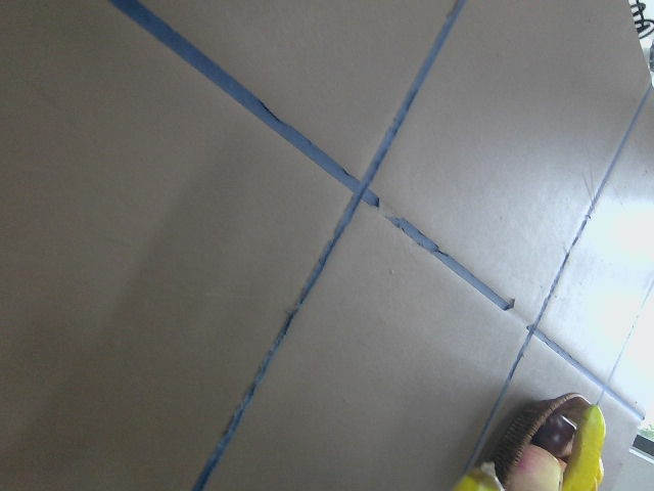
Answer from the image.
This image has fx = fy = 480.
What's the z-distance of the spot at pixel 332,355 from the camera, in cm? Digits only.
42.3
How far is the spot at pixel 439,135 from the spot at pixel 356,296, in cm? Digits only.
16.7
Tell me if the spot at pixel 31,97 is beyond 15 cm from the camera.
yes
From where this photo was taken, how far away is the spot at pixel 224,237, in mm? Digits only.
320
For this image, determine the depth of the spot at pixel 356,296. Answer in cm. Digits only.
42.3
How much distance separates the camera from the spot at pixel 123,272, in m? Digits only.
0.281
